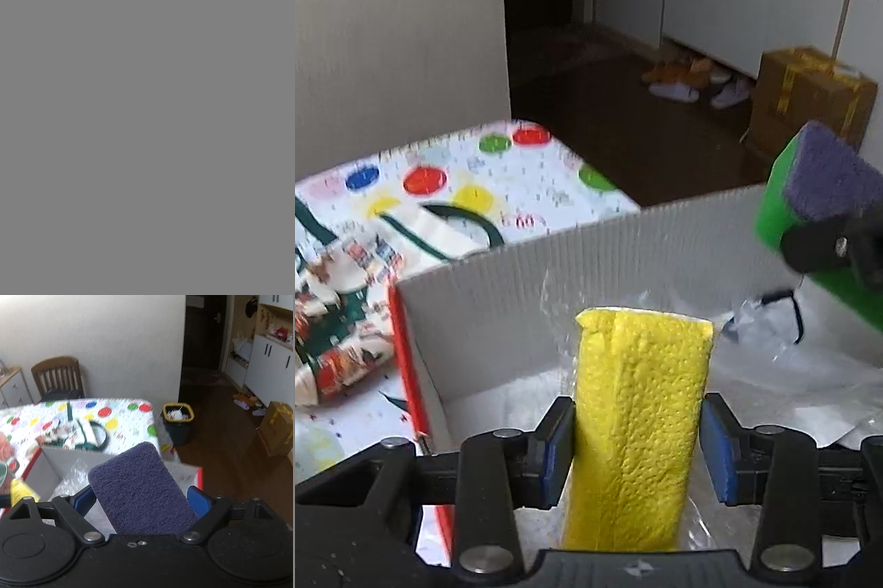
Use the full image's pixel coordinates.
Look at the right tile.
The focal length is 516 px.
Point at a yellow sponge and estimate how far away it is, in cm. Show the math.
Position in the image: (639, 419)
Endpoints: (576, 427), (697, 435)
Span in the image = sqrt((697 - 576)^2 + (435 - 427)^2) = 121 px
True span: about 3.2 cm
Depth = focal length * true span / span in the image = 516 * 3.2 / 121 = 13.6 cm
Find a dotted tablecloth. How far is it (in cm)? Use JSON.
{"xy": [383, 185], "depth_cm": 43.6}
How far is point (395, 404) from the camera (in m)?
0.28
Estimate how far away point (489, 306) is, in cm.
25.4
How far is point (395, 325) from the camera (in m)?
0.20
